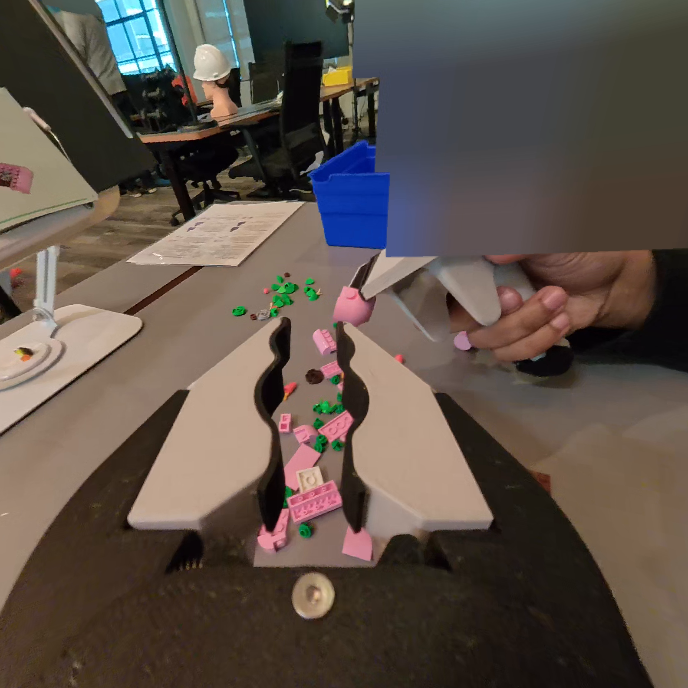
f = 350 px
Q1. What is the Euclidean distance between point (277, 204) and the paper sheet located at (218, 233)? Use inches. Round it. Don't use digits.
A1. six inches

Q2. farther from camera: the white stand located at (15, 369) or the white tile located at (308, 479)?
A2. the white stand

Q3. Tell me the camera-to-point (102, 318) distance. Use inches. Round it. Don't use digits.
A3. seventeen inches

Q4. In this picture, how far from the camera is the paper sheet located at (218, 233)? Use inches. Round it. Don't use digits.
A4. twenty-five inches

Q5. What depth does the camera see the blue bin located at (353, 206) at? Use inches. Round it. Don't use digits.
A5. nineteen inches

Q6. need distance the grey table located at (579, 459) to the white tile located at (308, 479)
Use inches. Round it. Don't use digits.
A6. seven inches

